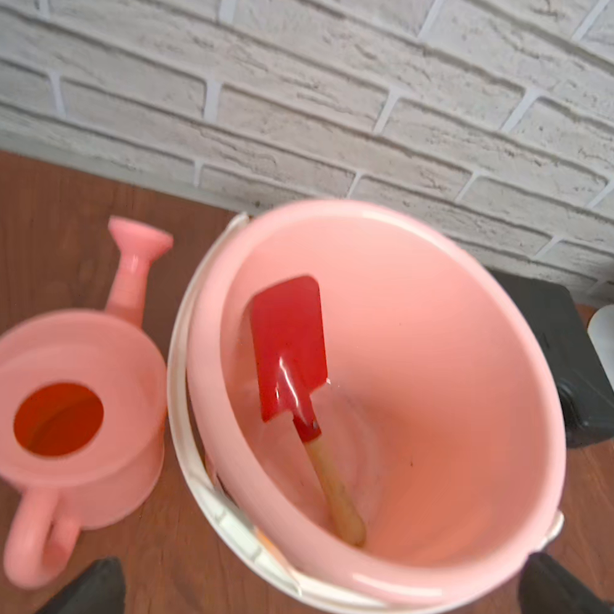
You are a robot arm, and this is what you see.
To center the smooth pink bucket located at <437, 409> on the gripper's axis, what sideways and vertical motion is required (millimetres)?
Right: 89 millimetres / down: 108 millimetres
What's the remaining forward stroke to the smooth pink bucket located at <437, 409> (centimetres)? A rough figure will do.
Roughly 20 centimetres
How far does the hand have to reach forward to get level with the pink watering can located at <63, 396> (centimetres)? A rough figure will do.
Roughly 13 centimetres
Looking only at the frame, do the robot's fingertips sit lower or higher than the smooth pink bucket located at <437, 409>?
Lower
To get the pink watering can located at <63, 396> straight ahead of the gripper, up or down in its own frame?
Down
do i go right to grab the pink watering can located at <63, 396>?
No
